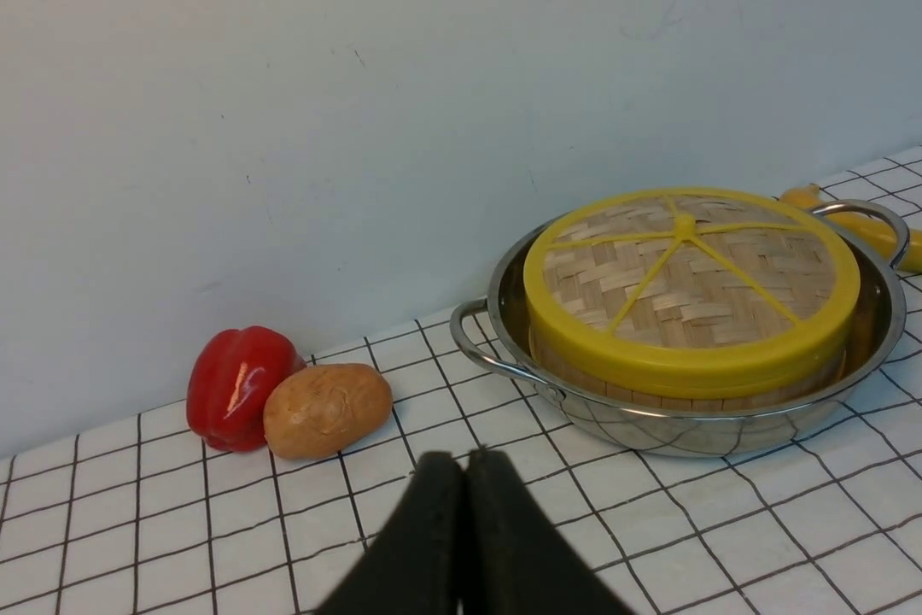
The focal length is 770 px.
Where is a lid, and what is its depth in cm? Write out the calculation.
Location: (692, 283)
Opposite edges: (527, 293), (858, 293)
Span in the image = 858 − 527 = 331 px
Real span ≈ 20.5 cm
Depth = focal length × real span ÷ span in the image = 770 × 20.5 ÷ 331 = 47.7 cm
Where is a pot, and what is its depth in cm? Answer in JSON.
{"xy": [650, 430], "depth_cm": 45.8}
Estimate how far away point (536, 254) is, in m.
0.55
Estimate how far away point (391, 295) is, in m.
0.67
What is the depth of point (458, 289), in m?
0.70
